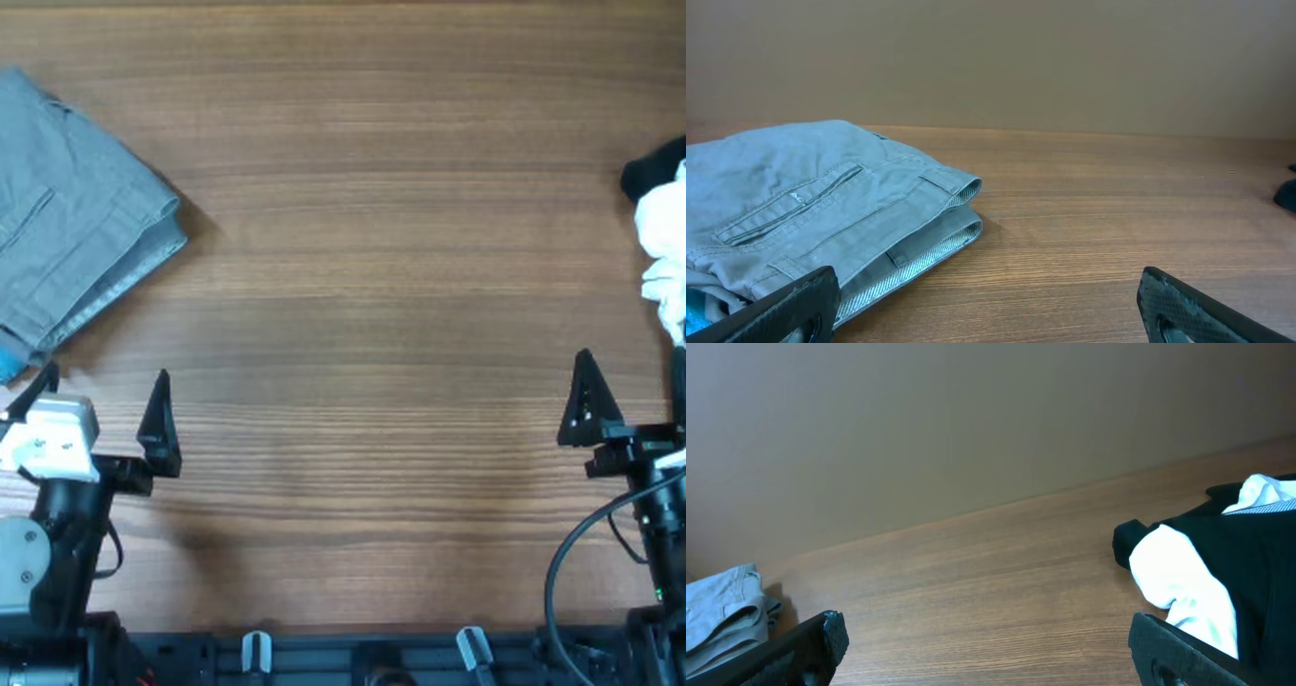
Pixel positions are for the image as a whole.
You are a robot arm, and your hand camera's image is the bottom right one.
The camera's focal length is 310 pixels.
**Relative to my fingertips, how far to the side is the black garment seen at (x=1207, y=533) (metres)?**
0.243 m right

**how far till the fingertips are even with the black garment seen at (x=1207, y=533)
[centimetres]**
23.3 cm

